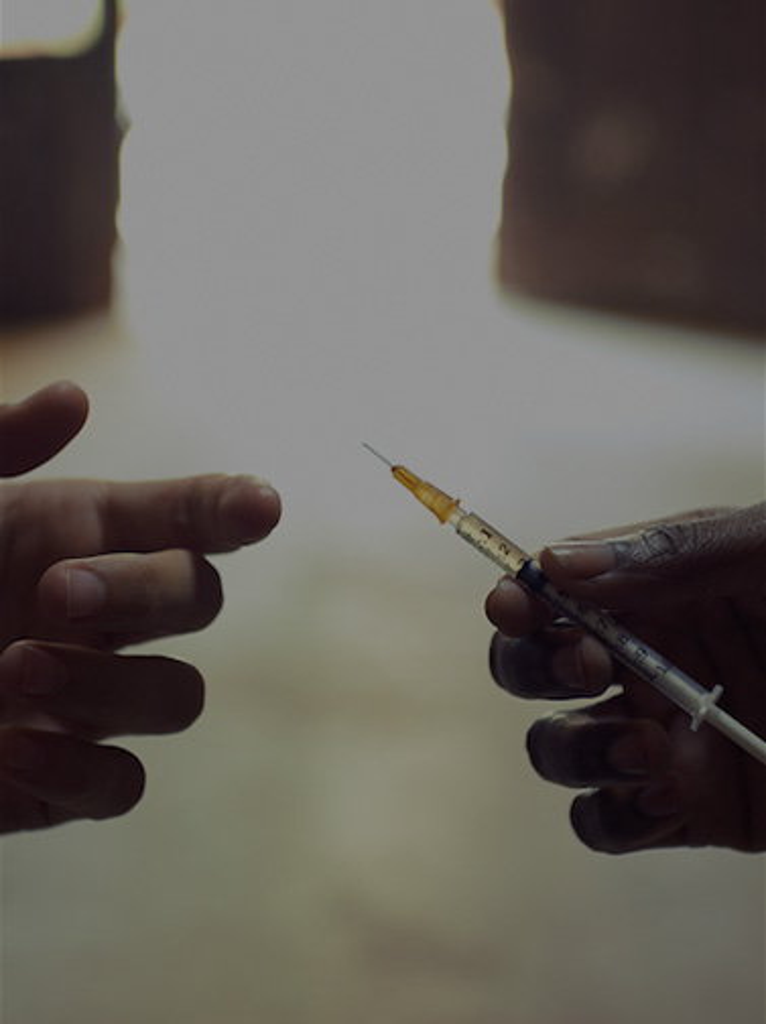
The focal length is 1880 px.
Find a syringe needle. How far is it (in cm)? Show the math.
Position in the image: (421, 490)
Endpoints: (364, 443), (454, 513)
Size in the image = √((454 − 364)² + (513 − 443)²) = 114 px
Actual size ≈ 2.9 cm
Distance = focal length × actual size ÷ size in the image = 1880 × 2.9 ÷ 114 = 47.8 cm
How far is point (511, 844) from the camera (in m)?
0.662
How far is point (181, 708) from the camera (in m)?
0.534
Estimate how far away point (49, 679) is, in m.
0.494
